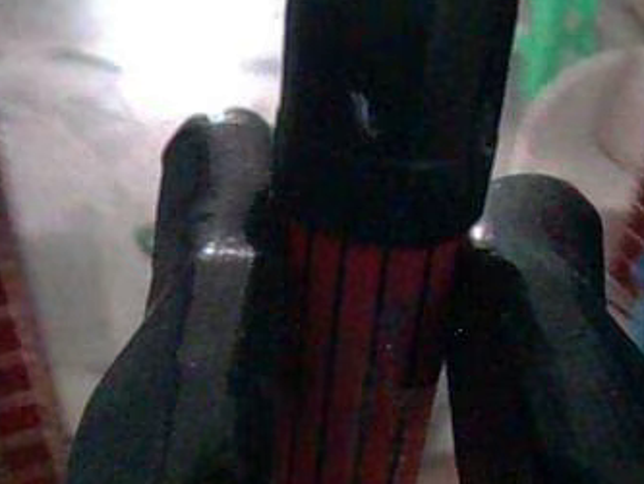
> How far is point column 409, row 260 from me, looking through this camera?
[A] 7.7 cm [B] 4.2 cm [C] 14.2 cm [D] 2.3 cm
A
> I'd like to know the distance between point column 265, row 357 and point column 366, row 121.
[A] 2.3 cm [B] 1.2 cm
A
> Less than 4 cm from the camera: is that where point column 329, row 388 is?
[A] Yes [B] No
B
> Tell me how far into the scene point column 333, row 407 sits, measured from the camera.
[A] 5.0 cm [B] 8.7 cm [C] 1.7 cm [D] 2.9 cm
B
